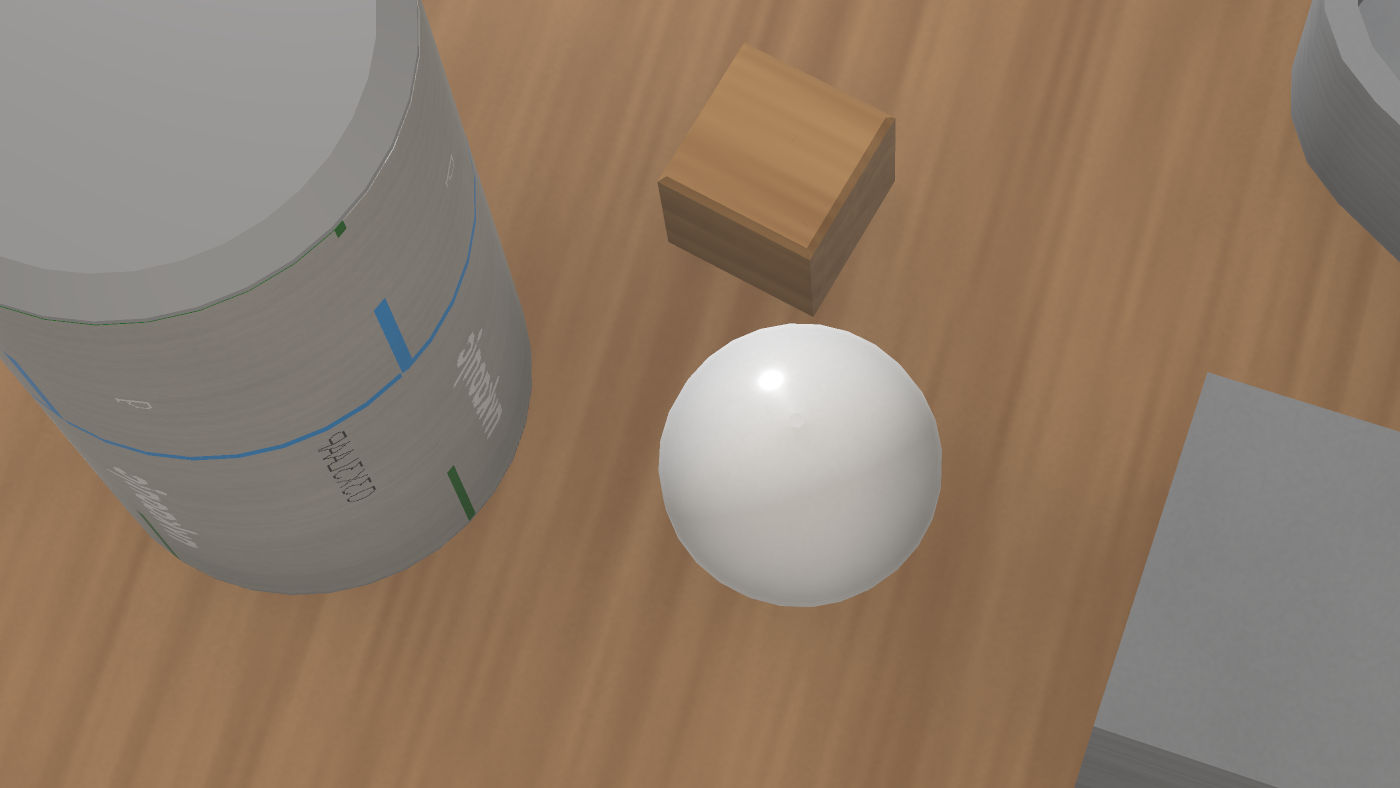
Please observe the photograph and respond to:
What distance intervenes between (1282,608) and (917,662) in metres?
0.068

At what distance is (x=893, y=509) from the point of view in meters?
0.399

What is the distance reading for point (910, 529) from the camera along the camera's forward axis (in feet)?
1.323

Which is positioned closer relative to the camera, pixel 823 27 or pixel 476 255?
pixel 476 255

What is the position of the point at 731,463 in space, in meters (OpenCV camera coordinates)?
(0.004, 0.009, 0.396)

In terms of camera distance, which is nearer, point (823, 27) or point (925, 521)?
point (925, 521)

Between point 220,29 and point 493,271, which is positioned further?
point 493,271

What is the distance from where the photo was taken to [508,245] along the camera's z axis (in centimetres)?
44.9

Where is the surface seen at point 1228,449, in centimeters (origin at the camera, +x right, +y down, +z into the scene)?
(6.8, 0.7, 38.0)

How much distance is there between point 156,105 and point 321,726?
0.129 m

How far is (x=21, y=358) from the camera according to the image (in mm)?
345

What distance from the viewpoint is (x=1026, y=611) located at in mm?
425

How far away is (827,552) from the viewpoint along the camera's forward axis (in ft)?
1.304

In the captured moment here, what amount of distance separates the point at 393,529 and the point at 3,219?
103 millimetres

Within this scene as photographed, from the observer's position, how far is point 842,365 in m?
0.400

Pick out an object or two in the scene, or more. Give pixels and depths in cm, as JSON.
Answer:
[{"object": "cube", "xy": [778, 178], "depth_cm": 42.2}]

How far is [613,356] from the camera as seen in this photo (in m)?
0.442

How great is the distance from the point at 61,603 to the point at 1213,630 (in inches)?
6.73
